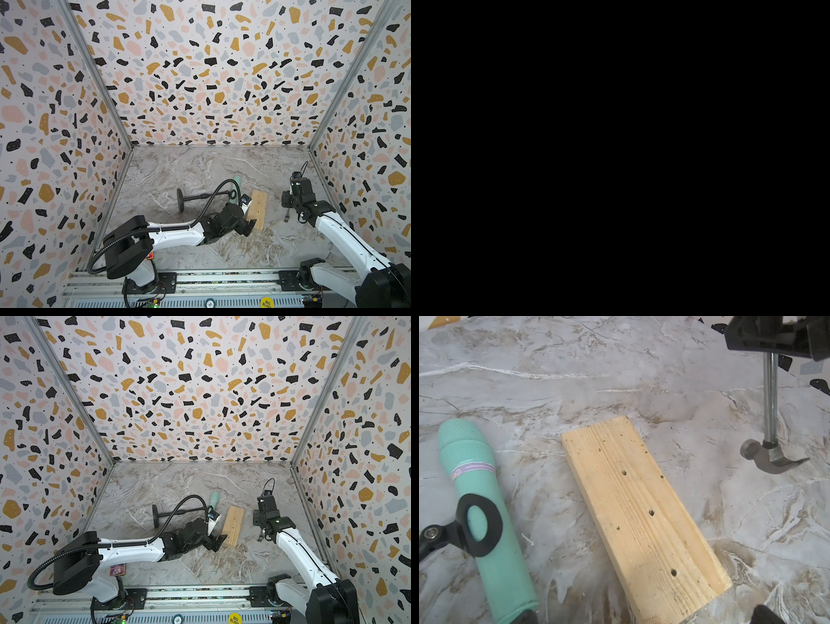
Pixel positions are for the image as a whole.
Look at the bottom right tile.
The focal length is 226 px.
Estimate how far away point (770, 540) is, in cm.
24.6
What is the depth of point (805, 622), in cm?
21.0
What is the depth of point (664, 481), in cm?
22.2
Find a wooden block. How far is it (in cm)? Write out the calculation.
Location: (643, 522)
Edges: (603, 421), (690, 615)
Apparent span = √((690 - 603)² + (615 - 421)²) = 213 px
Real span ≈ 19.6 cm
Distance = focal length · real span / apparent span = 226 · 19.6 / 213 = 20.8 cm
